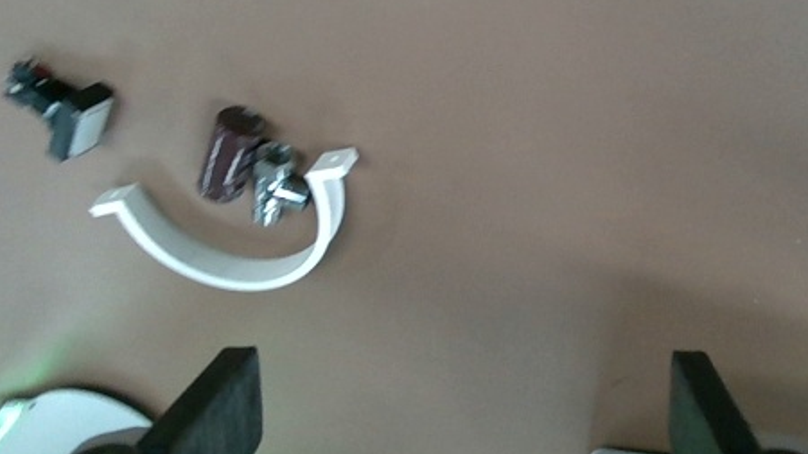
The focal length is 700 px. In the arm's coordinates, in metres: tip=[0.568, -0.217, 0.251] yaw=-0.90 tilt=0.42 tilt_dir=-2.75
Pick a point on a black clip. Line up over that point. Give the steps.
Black clip: pixel (60, 104)
Going straight down, the gripper lands at: (543, 18)
Error right in the picture ≈ -0.301 m
Error up in the picture ≈ -0.055 m
Picture right, in the arm's axes = (cos(yaw), sin(yaw)) = (cos(-0.90), sin(-0.90)) = (0.622, -0.783)
Picture up, in the arm's axes = (-sin(yaw), cos(yaw)) = (0.783, 0.622)
Move = error right × picture right + error up × picture up = -0.301 × (0.622, -0.783) + (-0.055) × (0.783, 0.622) = (-0.230, 0.201) m
Target = tip + move = (0.568, -0.217) + (-0.230, 0.201) = (0.338, -0.016) m
Length of the move = √((-0.230)² + 0.201²) = 0.305 m
Lined up to begin with (within 0.02 m)? 0.305 ≥ 0.02, so no
